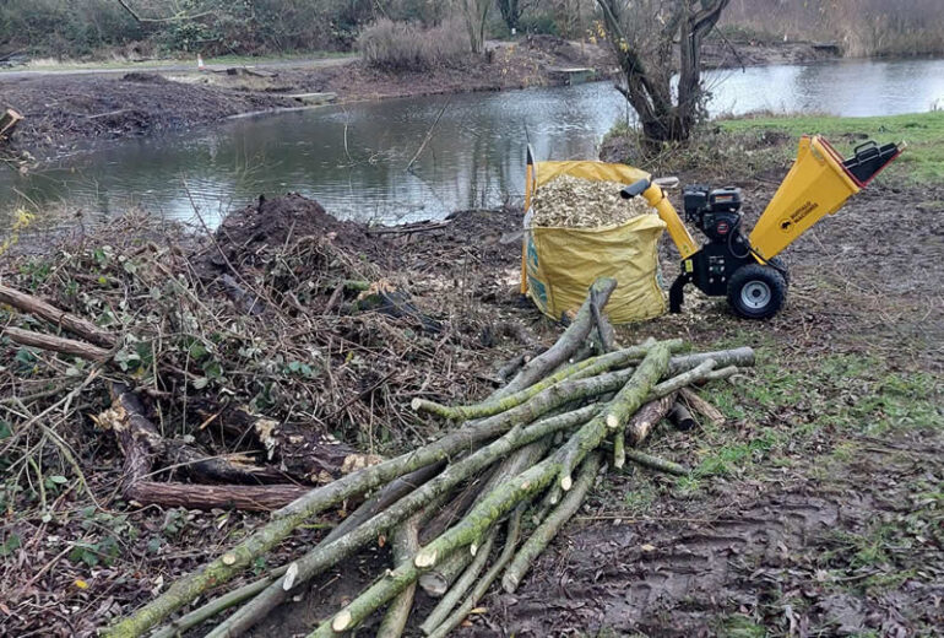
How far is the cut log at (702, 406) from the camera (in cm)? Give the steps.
Edges: (680, 390), (723, 423)
Actual size ≈ 30.8 cm
Size in the image = √((723 − 680)² + (423 − 390)²) = 54 px
Focal length ≈ 750 px
Depth = focal length × actual size / size in the image = 750 × 30.8 / 54 = 427.8 cm
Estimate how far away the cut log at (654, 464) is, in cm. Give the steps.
Edges: (625, 453), (690, 474)
Actual size ≈ 33.7 cm
Size in the image = √((690 − 625)² + (474 − 453)²) = 68 px
Depth = focal length × actual size / size in the image = 750 × 33.7 / 68 = 371.7 cm
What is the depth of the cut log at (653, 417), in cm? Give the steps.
Edges: (673, 393), (627, 444)
Actual size ≈ 36.2 cm
Size in the image = √((673 − 627)² + (444 − 393)²) = 69 px
Depth = focal length × actual size / size in the image = 750 × 36.2 / 69 = 393.5 cm
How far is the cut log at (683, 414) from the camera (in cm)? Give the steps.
Edges: (674, 402), (695, 428)
Actual size ≈ 18.3 cm
Size in the image = √((695 − 674)² + (428 − 402)²) = 33 px
Depth = focal length × actual size / size in the image = 750 × 18.3 / 33 = 415.9 cm
